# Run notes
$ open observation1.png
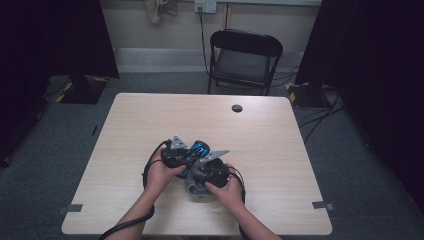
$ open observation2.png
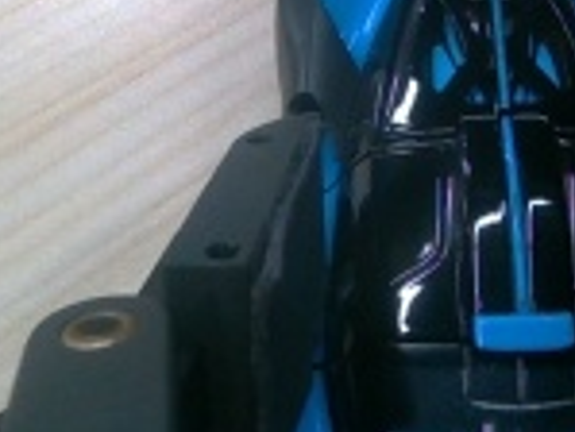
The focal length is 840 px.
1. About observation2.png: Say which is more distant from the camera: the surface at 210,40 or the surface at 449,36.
The surface at 210,40.
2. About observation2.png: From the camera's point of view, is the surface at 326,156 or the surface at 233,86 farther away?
The surface at 233,86.
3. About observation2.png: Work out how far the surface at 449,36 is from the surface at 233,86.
0.062m.
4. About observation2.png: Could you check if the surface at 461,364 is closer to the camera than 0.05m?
No.
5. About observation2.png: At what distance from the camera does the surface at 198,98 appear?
0.155m.
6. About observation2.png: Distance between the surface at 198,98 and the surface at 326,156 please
0.061m.
